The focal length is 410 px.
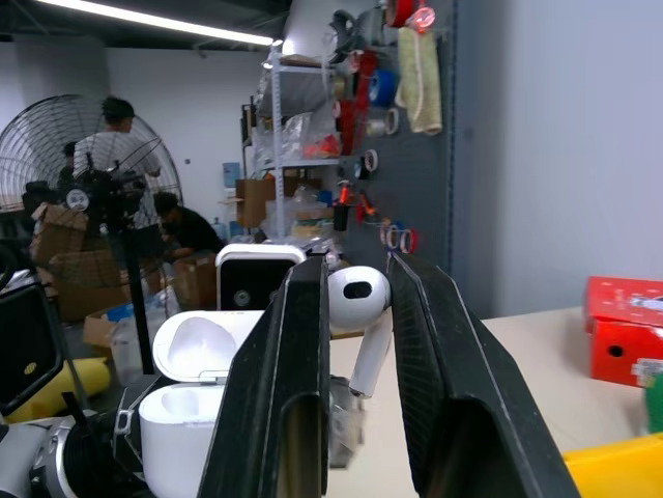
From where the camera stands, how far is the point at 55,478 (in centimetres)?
26.2

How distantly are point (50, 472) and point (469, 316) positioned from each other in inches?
12.32

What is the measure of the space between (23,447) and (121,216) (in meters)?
0.914

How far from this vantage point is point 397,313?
8.6cm

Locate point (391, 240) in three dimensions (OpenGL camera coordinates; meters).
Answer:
(0.210, 0.024, -1.318)

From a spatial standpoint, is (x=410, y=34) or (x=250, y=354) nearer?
(x=250, y=354)

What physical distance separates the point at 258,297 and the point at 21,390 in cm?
121.3

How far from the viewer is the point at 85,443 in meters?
0.271

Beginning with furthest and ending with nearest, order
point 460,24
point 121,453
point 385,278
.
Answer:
point 460,24 → point 121,453 → point 385,278

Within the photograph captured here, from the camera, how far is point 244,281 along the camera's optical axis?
199 millimetres

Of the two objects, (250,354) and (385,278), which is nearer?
(250,354)

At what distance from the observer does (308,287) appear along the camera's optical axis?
7.3 cm

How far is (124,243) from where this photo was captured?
1.112m

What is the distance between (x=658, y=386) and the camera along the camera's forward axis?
429 millimetres

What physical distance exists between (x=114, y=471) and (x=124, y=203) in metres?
0.954

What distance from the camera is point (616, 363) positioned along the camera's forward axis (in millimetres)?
539

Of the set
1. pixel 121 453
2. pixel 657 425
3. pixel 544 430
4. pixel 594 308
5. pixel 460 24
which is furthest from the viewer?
pixel 460 24

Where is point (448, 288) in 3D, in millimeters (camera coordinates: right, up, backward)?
(22, -7, -73)

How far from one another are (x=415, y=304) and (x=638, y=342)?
608 mm

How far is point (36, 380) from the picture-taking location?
1.140m

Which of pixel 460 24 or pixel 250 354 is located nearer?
pixel 250 354

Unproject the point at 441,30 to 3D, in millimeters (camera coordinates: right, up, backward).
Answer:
(283, 529, -989)

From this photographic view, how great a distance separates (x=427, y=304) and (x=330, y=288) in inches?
1.46
